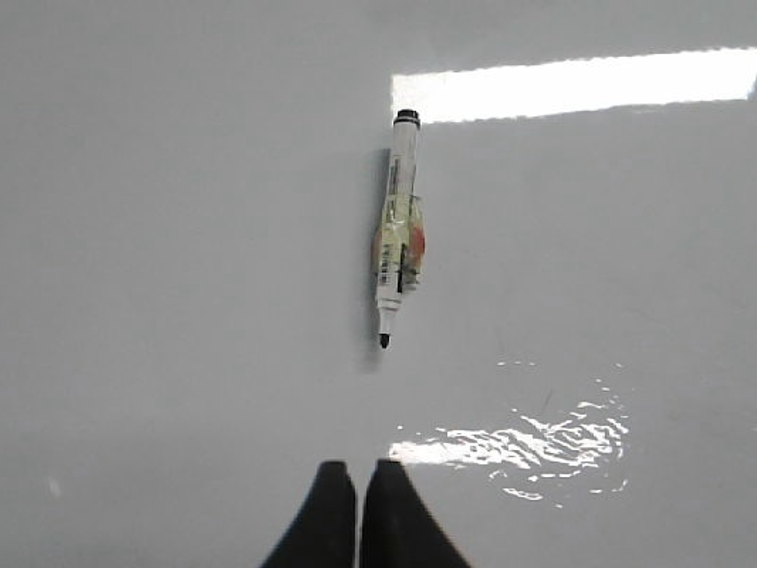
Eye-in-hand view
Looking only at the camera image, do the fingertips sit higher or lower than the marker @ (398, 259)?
lower
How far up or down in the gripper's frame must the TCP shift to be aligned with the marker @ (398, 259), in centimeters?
down by 4 centimeters
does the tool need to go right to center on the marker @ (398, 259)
yes
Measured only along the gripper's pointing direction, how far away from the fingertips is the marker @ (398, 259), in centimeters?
about 27 centimeters
